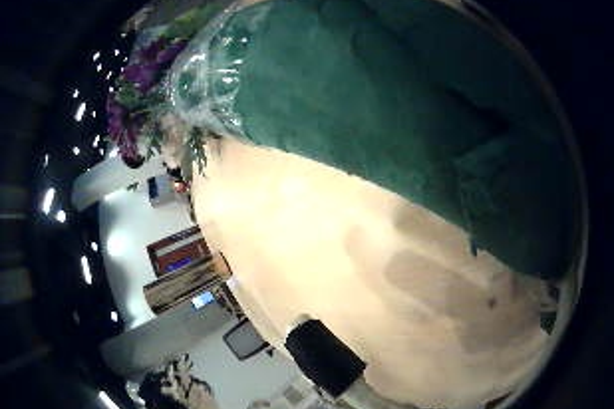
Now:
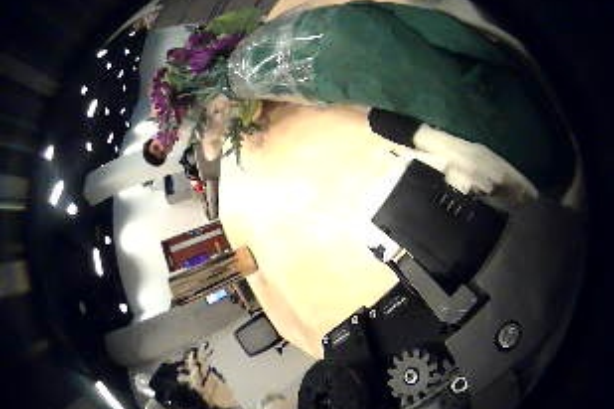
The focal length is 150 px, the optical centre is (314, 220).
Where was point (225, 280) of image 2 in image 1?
[204, 285]
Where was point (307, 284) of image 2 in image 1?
[273, 294]
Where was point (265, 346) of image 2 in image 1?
[254, 349]
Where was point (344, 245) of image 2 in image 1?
[298, 258]
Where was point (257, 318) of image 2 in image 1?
[244, 322]
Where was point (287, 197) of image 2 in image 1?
[243, 204]
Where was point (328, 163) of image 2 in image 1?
[273, 167]
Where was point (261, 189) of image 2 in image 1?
[223, 195]
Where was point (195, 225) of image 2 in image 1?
[179, 228]
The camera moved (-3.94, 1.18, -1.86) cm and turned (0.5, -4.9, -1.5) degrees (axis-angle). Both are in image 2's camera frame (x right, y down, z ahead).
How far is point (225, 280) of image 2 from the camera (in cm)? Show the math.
Match in image 1: (204, 285)
Lens distortion: too large to triangulate
Depth by eye ≈ 39.7 cm
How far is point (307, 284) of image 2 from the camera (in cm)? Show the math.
Match in image 1: (273, 294)
Lens distortion: too large to triangulate
Depth by eye ≈ 26.4 cm
